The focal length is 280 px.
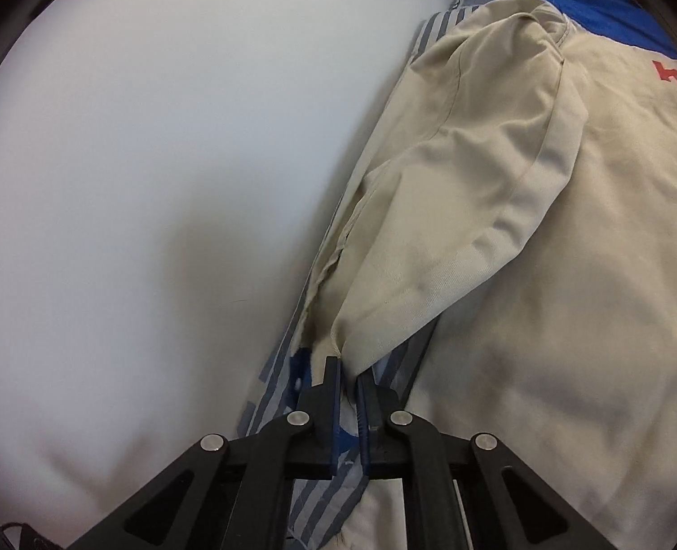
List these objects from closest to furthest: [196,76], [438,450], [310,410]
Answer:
[438,450]
[310,410]
[196,76]

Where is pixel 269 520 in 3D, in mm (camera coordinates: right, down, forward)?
(-15, 52, 40)

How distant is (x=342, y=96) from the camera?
252mm

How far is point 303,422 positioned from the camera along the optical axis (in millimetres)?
77

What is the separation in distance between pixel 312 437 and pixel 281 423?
1.1cm

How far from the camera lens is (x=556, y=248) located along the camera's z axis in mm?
108

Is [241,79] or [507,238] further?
[241,79]

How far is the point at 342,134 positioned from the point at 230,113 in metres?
0.117

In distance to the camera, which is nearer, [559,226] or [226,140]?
[559,226]

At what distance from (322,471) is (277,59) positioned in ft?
1.186

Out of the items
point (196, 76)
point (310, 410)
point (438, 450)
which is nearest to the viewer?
point (438, 450)

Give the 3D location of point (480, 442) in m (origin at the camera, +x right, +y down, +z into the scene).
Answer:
(0.043, 0.050, 0.063)

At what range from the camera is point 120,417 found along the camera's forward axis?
21.0 centimetres

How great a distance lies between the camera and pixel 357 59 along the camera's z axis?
262 millimetres

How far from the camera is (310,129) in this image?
25.0 cm

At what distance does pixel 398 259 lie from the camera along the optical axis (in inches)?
5.01

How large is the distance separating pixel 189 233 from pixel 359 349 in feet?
0.684

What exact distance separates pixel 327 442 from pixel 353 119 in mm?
275

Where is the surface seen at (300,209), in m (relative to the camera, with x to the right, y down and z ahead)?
(-0.035, -0.061, 0.248)

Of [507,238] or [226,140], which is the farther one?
[226,140]

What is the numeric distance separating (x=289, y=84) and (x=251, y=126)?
0.070 metres

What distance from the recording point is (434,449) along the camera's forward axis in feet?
0.206

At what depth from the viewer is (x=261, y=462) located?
5.9cm
